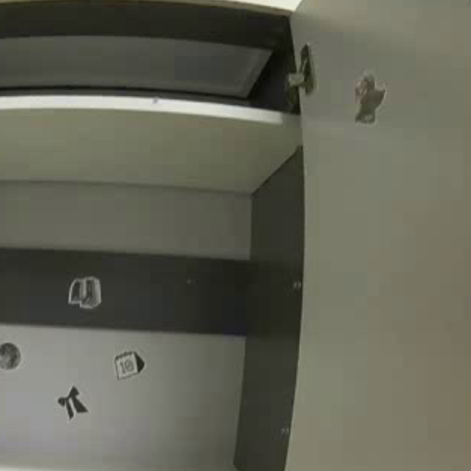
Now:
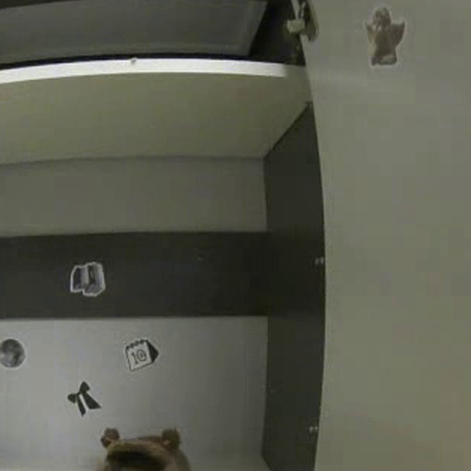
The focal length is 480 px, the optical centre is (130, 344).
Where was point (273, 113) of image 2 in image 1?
[265, 155]
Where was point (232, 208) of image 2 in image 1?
[221, 237]
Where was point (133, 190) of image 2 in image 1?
[133, 214]
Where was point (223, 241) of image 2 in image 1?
[211, 265]
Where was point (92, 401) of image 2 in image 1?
[80, 405]
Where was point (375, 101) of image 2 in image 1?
[353, 151]
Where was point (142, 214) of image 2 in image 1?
[139, 236]
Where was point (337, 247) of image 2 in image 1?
[314, 270]
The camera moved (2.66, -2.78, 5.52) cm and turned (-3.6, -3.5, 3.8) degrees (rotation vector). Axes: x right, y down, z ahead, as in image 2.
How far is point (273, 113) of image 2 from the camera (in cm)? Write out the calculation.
Same point in image 1: (265, 155)
Lens distortion: too large to triangulate
Depth by eye ≈ 40.7 cm
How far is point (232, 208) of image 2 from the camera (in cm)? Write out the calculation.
Same point in image 1: (221, 237)
Lens distortion: too large to triangulate
Depth by eye ≈ 60.2 cm
